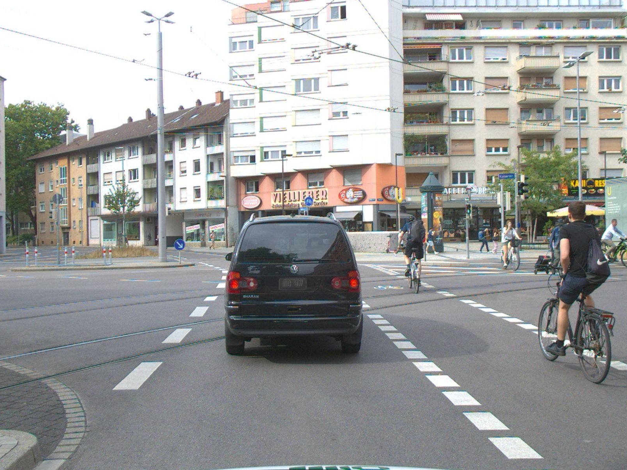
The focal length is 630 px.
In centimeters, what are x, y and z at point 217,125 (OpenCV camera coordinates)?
(-1023, -1107, 6696)

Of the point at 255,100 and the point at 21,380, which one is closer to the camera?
the point at 21,380

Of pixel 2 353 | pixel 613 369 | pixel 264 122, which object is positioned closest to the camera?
pixel 613 369

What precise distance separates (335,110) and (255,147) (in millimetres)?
11682

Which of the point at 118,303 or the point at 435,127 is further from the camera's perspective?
the point at 435,127

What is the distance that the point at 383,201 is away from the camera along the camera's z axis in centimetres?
5558

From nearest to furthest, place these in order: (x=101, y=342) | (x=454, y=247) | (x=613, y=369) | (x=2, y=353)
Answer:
(x=613, y=369)
(x=2, y=353)
(x=101, y=342)
(x=454, y=247)

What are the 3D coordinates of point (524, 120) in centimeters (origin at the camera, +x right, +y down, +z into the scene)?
(1933, -1004, 5810)

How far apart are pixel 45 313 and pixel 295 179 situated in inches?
1931

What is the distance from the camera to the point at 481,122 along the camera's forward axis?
5919 centimetres

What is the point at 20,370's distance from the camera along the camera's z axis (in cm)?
736

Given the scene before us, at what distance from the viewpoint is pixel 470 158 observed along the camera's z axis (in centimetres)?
5918

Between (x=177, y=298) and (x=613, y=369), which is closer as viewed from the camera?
(x=613, y=369)

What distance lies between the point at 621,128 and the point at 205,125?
135 ft

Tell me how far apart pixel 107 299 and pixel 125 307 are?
244cm

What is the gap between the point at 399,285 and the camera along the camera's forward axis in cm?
1749

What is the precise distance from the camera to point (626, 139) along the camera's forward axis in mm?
59924

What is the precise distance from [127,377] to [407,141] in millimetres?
55583

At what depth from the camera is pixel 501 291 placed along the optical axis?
15.8 m

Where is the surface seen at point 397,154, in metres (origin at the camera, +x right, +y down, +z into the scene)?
(6.45, -5.90, 48.92)

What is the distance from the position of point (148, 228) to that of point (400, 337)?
71.2m

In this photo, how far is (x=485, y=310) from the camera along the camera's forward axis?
1227 centimetres

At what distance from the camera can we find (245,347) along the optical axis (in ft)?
26.1
